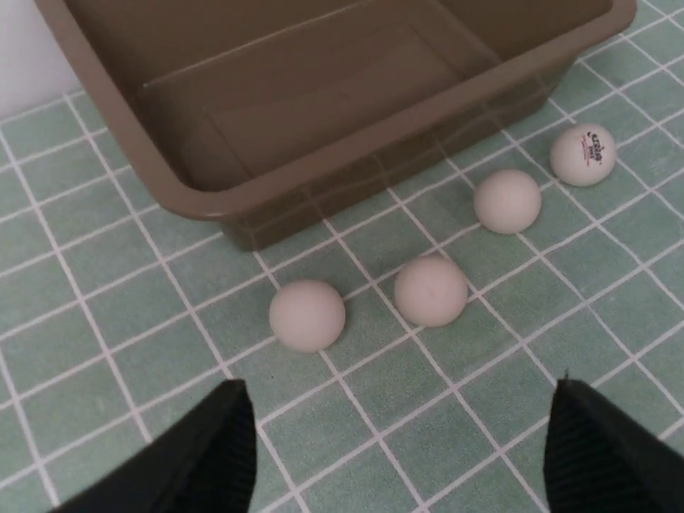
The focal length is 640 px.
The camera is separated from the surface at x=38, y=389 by 32.8 cm.
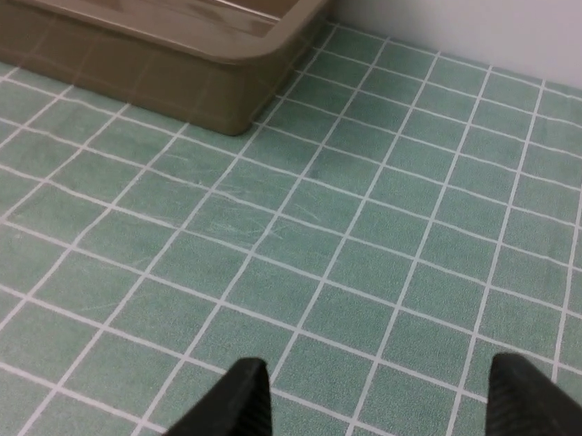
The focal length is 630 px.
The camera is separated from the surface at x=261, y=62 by 39.4 cm.
